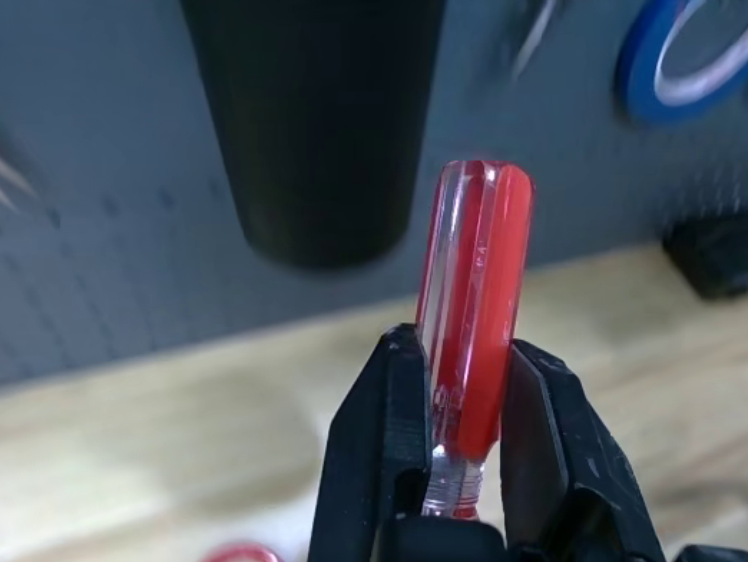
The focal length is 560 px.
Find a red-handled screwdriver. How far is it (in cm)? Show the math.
Position in the image: (472, 323)
Edges: (419, 330), (508, 344)
Apparent size = sqrt((508 - 419)^2 + (344 - 330)^2) = 90 px
Real size ≈ 2.0 cm
Distance = focal length * real size / apparent size = 560 * 2.0 / 90 = 12.4 cm
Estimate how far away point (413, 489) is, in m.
0.083
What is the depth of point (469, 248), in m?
0.118
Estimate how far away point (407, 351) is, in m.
0.109
